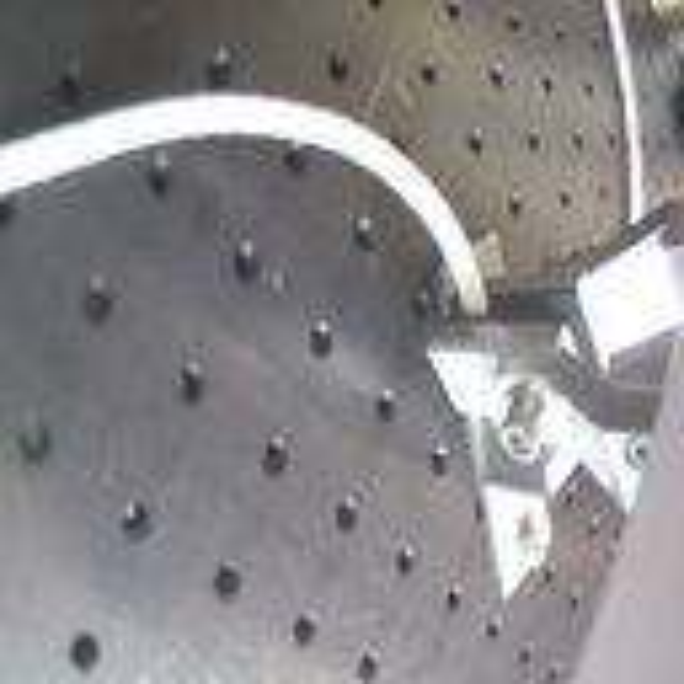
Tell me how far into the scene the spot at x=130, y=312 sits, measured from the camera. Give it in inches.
about 4.3 inches

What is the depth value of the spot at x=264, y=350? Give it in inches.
about 5.1 inches

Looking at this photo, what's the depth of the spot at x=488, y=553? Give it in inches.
about 6.9 inches

